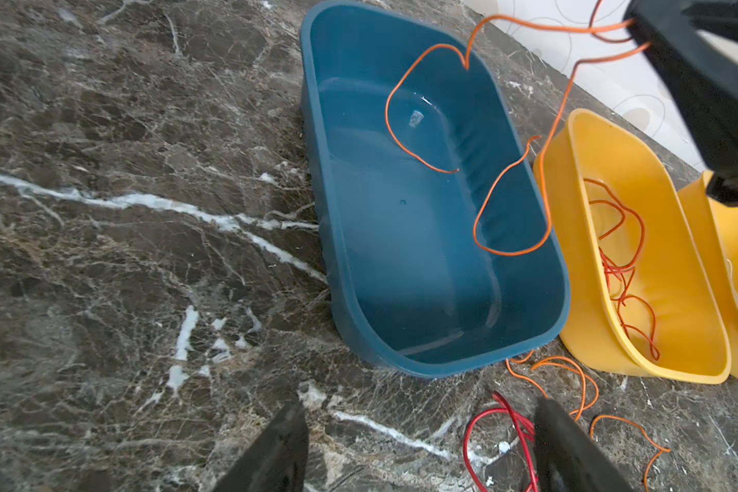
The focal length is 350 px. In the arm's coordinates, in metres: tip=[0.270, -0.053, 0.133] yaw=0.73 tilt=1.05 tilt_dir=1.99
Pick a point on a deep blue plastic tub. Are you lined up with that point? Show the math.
Deep blue plastic tub: at (439, 308)
Going straight down, the gripper lands at: (309, 429)
Gap right in the image ≈ 0.083 m
Gap up in the image ≈ 0.072 m
Image right, in the arm's axes = (cos(yaw), sin(yaw)) = (cos(0.73), sin(0.73)) = (0.745, 0.667)
Image up, in the arm's axes = (-sin(yaw), cos(yaw)) = (-0.667, 0.745)
Move = gap right × image right + gap up × image up = 0.083 × (0.745, 0.667) + 0.072 × (-0.667, 0.745) = (0.014, 0.109) m
New position = tip + move = (0.270, -0.053) + (0.014, 0.109) = (0.284, 0.056) m
Length of the move = √(0.014² + 0.109²) = 0.110 m
Lined up (within 0.02 m)? 0.110 ≥ 0.02, so no
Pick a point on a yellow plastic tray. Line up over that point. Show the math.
Yellow plastic tray: at (594, 150)
Going straight down, the gripper lands at: (309, 429)
Gap right in the image ≈ 0.279 m
Gap up in the image ≈ 0.263 m
Image right, in the arm's axes = (cos(yaw), sin(yaw)) = (cos(0.73), sin(0.73)) = (0.745, 0.667)
Image up, in the arm's axes = (-sin(yaw), cos(yaw)) = (-0.667, 0.745)
Move = gap right × image right + gap up × image up = 0.279 × (0.745, 0.667) + 0.263 × (-0.667, 0.745) = (0.032, 0.382) m
New position = tip + move = (0.270, -0.053) + (0.032, 0.382) = (0.302, 0.329) m
Length of the move = √(0.032² + 0.382²) = 0.383 m
Lined up before moving (within 0.02 m)? 0.383 ≥ 0.02, so no
